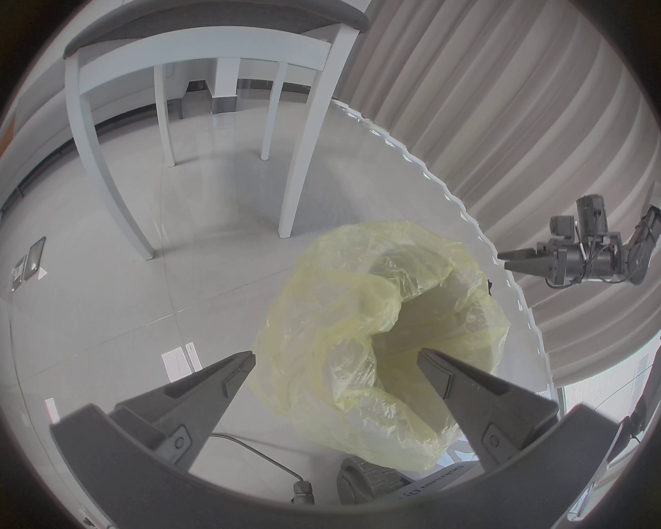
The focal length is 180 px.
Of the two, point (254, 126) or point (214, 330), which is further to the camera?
point (254, 126)

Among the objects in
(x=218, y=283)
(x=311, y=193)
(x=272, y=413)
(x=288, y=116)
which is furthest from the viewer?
(x=288, y=116)

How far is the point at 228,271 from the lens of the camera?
0.356 m

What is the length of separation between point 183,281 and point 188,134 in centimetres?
72.3

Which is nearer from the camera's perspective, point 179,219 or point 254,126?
point 179,219

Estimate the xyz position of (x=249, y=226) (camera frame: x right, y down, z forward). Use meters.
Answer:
(-0.208, -0.101, 0.430)

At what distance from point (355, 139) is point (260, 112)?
62.3cm

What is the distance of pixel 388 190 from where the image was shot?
76.8 centimetres

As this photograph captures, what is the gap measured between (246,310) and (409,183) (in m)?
1.014

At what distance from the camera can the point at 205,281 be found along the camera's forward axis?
328 millimetres

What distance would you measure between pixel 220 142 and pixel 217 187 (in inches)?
12.61

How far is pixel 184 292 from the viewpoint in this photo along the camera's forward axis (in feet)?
0.985

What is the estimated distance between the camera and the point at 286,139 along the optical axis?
720mm

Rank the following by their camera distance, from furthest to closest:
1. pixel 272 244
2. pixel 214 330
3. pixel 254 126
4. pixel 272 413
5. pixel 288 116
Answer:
pixel 288 116, pixel 254 126, pixel 272 244, pixel 214 330, pixel 272 413

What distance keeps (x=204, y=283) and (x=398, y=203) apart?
0.764m

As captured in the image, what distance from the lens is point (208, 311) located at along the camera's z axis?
0.304 metres

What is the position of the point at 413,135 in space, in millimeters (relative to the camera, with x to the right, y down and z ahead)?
(654, -1017, 1130)

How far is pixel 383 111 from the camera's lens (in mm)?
1179

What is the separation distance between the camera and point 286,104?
1051 millimetres

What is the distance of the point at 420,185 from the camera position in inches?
38.28

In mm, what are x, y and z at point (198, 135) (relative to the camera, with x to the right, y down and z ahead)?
(-575, -565, 553)

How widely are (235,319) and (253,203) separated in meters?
0.321

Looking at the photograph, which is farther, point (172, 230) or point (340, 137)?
point (340, 137)
